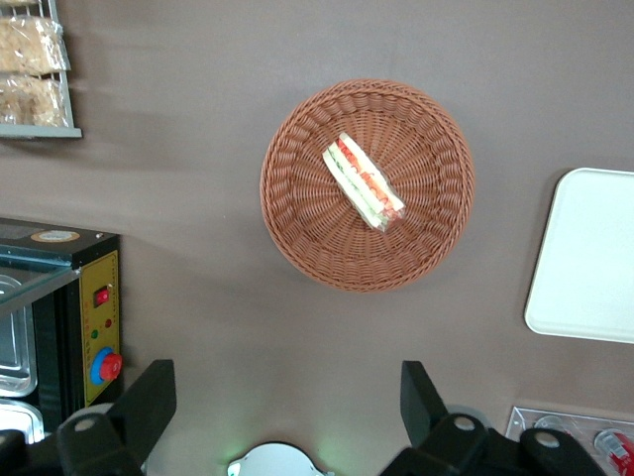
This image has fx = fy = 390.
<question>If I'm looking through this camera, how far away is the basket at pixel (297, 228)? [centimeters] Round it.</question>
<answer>58 cm</answer>
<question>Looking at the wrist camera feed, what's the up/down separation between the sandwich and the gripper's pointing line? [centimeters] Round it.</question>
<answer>up 7 cm</answer>
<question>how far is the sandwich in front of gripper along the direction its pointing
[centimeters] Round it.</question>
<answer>34 cm</answer>
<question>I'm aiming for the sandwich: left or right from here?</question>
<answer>right</answer>
